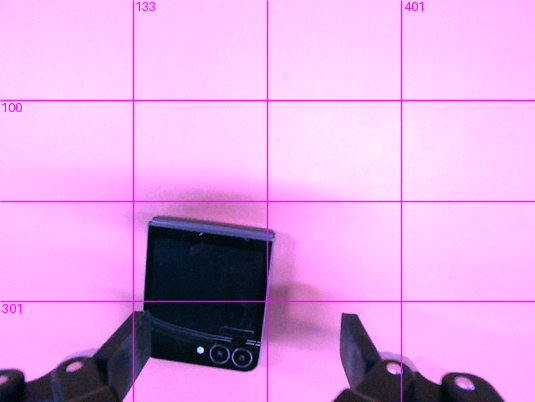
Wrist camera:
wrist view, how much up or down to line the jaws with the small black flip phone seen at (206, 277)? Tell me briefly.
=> Offset is 0.6 in up.
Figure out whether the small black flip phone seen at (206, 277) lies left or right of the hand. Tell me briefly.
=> Left.
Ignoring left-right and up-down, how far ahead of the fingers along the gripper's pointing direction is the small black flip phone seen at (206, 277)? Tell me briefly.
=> Around 0.7 in forward.
